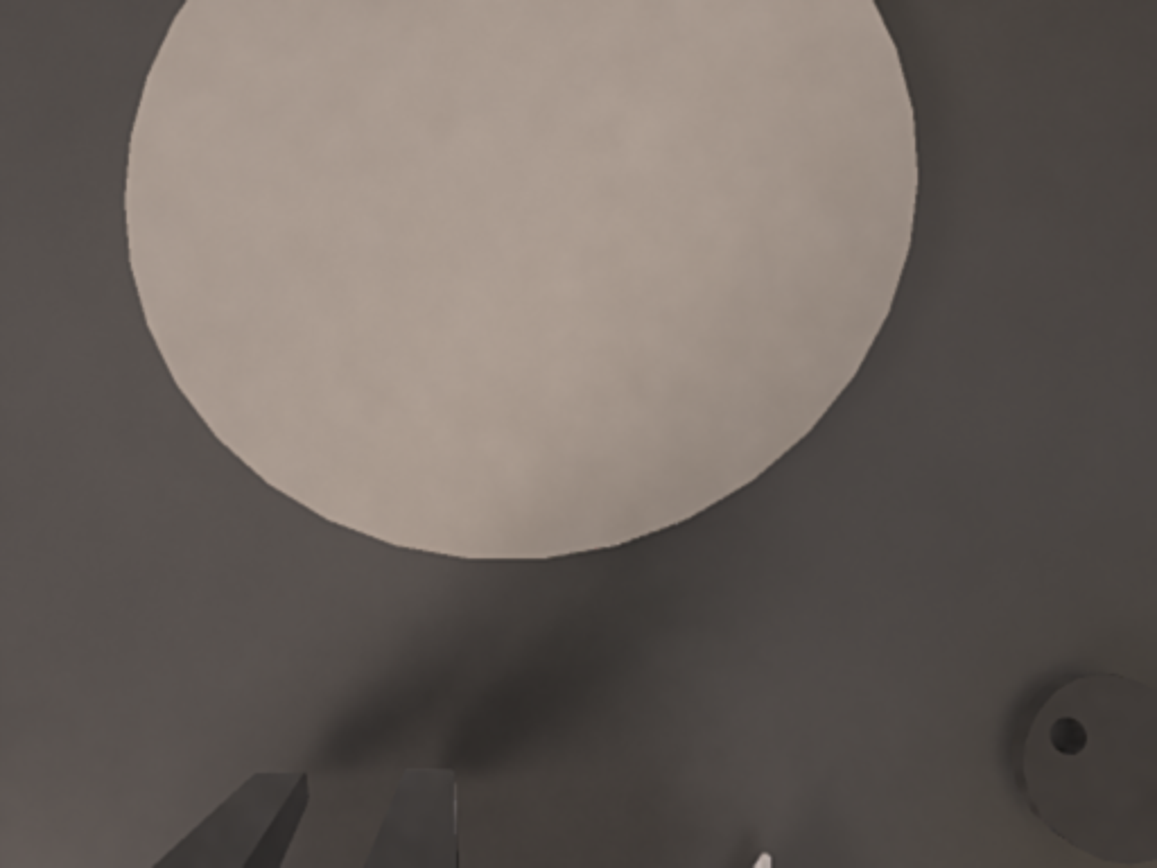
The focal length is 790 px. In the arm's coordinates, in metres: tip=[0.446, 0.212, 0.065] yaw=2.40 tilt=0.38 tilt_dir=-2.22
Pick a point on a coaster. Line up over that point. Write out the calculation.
Coaster: pixel (518, 249)
Going straight down, the gripper lands at: (365, 776)
Offset right in the picture ≈ 0.020 m
Offset up in the picture ≈ 0.064 m
Picture right, in the arm's axes = (cos(yaw), sin(yaw)) = (cos(2.40), sin(2.40)) = (-0.737, 0.675)
Picture up, in the arm's axes = (-sin(yaw), cos(yaw)) = (-0.675, -0.737)
Move = offset right × picture right + offset up × picture up = 0.020 × (-0.737, 0.675) + 0.064 × (-0.675, -0.737) = (-0.058, -0.034) m
Target = tip + move = (0.446, 0.212) + (-0.058, -0.034) = (0.388, 0.178) m
Distance to move = √((-0.058)² + (-0.034)²) = 0.067 m
Lined up to begin with (within 0.02 m)? 0.067 ≥ 0.02, so no
